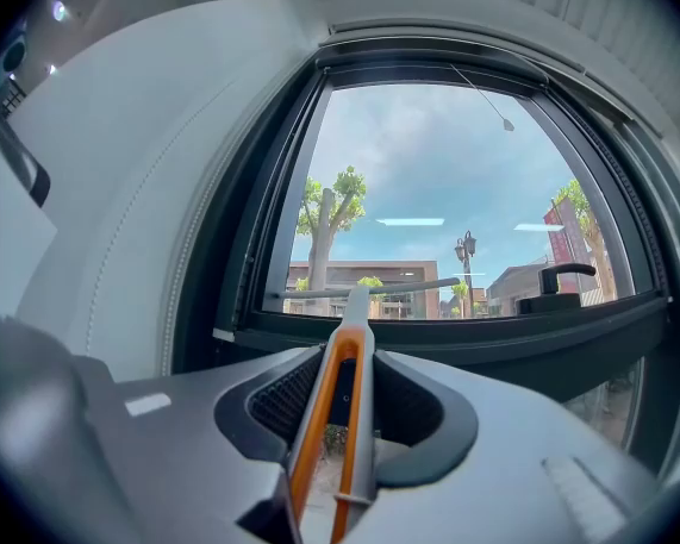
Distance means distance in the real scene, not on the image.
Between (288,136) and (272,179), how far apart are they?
10.9 centimetres

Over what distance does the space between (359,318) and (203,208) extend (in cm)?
23.8

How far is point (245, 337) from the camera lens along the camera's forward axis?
0.579ft

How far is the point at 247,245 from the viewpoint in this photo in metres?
0.209

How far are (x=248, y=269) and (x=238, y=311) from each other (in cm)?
5.1

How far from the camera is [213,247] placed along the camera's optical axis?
0.197m

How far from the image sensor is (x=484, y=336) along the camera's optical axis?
132mm

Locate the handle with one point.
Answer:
(551, 302)

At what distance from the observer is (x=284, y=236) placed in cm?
26.0

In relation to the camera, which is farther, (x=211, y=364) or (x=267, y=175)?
(x=267, y=175)

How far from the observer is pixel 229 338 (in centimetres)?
17.8

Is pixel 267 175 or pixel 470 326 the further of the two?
pixel 267 175

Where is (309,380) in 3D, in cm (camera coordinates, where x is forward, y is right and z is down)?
(9.1, -1.7, 6.0)

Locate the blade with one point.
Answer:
(404, 286)

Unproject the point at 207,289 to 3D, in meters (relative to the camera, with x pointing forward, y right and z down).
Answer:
(0.189, -0.157, 0.023)

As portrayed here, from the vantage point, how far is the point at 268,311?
0.685ft

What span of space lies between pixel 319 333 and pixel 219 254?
158 millimetres

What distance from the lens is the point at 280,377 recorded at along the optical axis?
0.069 meters

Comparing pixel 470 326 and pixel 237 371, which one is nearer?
pixel 237 371
